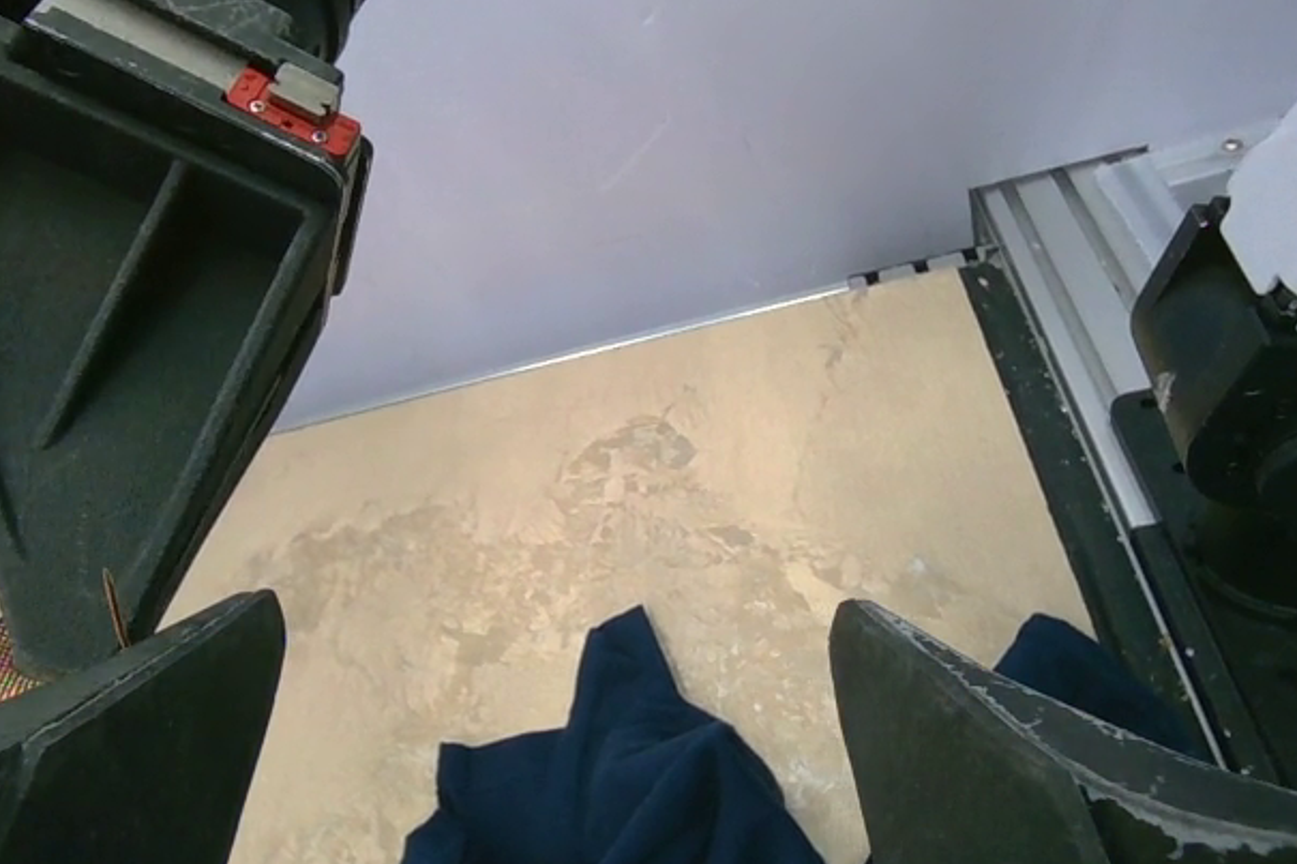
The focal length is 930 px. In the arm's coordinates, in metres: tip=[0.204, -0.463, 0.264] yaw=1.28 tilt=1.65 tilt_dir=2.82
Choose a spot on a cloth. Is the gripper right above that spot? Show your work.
Cloth: at (609, 858)
Spot straight below the gripper: below the image
Error right in the image: about -0.053 m
Error up in the image: about 0.037 m
Image right, in the arm's axes = (cos(yaw), sin(yaw)) = (cos(1.28), sin(1.28)) = (0.287, 0.958)
Image up, in the arm's axes = (-sin(yaw), cos(yaw)) = (-0.958, 0.287)
Move = error right * image right + error up * image up = -0.053 * (0.287, 0.958) + 0.037 * (-0.958, 0.287) = (-0.051, -0.040) m
Target = tip + move = (0.204, -0.463) + (-0.051, -0.040) = (0.153, -0.503) m
Distance to move = sqrt((-0.051)^2 + (-0.040)^2) = 0.065 m
Lined up (within 0.02 m)? 0.065 >= 0.02, so no
